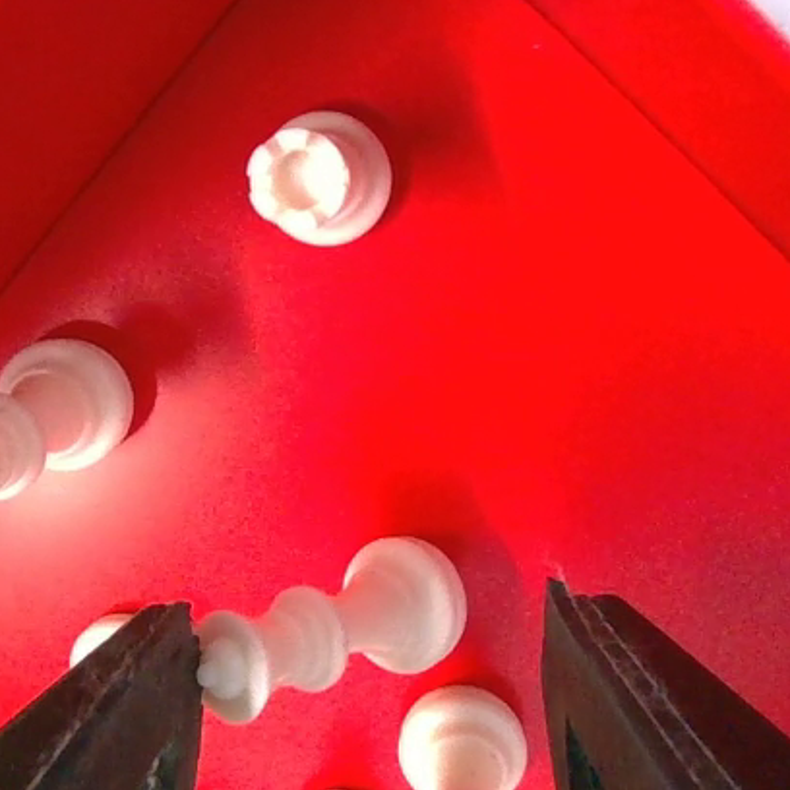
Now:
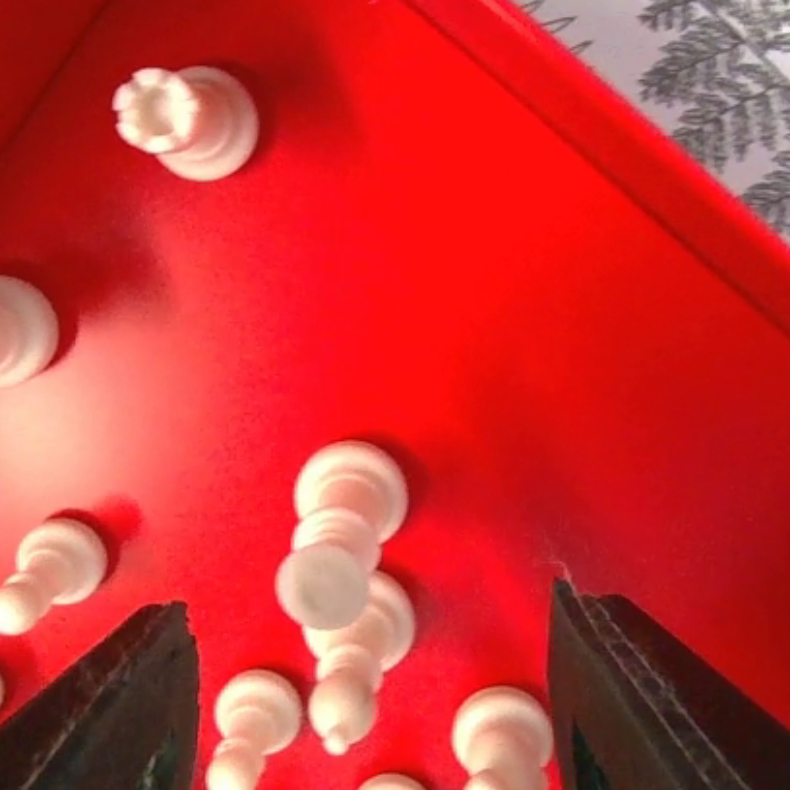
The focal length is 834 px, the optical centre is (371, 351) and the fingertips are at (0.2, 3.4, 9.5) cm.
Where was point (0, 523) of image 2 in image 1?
[43, 624]
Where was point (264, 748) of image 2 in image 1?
out of view
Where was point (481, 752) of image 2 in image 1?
out of view
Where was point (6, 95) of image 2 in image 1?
[96, 134]
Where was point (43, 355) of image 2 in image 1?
[117, 433]
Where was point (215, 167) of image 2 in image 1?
[340, 232]
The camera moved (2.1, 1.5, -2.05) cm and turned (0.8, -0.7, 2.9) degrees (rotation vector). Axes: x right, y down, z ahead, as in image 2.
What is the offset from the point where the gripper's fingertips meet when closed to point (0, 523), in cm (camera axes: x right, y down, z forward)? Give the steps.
Same point in image 1: (43, 624)
Lens distortion: small
With the camera's turn undone = (43, 624) rotated by (-0.8, 0.7, -2.9) degrees = (68, 652)
Shift in y = 652 - 523 = 129 px
Pixels from centre = 652 - 351 = 301 px
Depth = (focal length * move down - pixels from centre * move ahead) / shift = (834 * 1.5 - 301 * (-2.05)) / 129 = (1251 - (-617.05)) / 129 = 1868.05 / 129 = 14.5 cm
Right of the camera = (x - centre x) * depth / focal length = (0 - 371) * 14.5 / 834 = -6.5 cm
Down from the camera = (y - centre y) * depth / focal length = (523 - 351) * 14.5 / 834 = 3.0 cm
Offset = (right, down, depth) - fingertips = (-6.5, 3.0, 14.5) - (0.2, 3.4, 9.5) = (-6.7, -0.4, 5.0) cm
Is that point where the fingertips would close? no
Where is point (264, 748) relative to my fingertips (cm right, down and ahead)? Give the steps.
Same point in image 1: out of view, so can't triangulate
Depth: about 14.4 cm
Right of the camera = (x - centre x) * depth / focal length = (264 - 371) * 14.4 / 834 = -1.8 cm
Down from the camera = (y - centre y) * depth / focal length = (748 - 351) * 14.4 / 834 = 6.9 cm
Offset = (right, down, depth) - fingertips = (-1.8, 6.9, 14.4) - (0.2, 3.4, 9.5) = (-2.0, 3.5, 4.9) cm
Is that point where the fingertips would close? no
